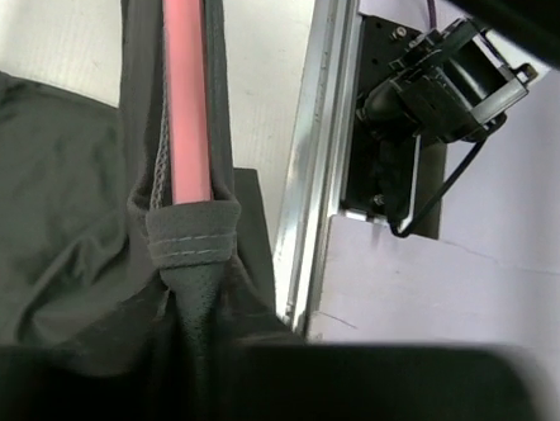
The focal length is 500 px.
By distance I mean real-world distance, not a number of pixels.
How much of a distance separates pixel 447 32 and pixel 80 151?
0.296m

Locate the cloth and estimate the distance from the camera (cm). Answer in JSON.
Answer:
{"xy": [41, 216], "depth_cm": 36.9}

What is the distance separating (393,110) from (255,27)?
15.0cm

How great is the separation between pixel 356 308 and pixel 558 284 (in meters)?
0.245

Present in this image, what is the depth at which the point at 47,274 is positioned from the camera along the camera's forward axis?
1.179 feet

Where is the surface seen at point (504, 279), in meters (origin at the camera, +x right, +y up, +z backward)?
(0.227, -0.070, -0.532)

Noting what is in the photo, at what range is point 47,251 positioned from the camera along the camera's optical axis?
0.366 meters

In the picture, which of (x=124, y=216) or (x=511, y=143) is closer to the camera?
(x=124, y=216)

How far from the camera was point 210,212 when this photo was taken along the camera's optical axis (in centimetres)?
10.4

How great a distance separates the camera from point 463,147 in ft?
1.771

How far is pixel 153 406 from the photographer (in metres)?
0.071

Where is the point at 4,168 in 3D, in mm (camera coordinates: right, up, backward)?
(-215, 33, -365)

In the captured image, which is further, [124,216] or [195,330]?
[124,216]

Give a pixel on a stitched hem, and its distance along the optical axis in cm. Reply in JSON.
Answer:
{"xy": [194, 231], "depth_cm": 10.3}

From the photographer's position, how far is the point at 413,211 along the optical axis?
503 millimetres

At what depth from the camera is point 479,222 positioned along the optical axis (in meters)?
0.531

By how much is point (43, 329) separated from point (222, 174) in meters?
0.307

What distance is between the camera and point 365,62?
499 mm

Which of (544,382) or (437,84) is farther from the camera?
(544,382)
